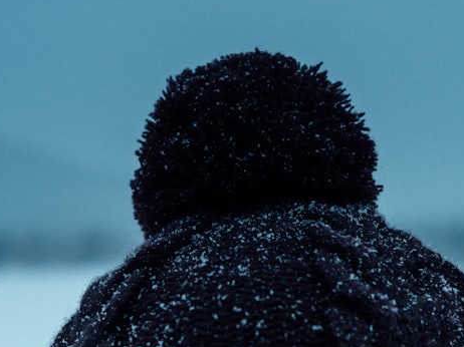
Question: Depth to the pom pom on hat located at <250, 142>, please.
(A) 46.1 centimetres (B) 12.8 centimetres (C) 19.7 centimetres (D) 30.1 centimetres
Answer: (A)

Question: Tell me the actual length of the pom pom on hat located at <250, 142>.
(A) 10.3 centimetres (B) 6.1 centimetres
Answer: (A)

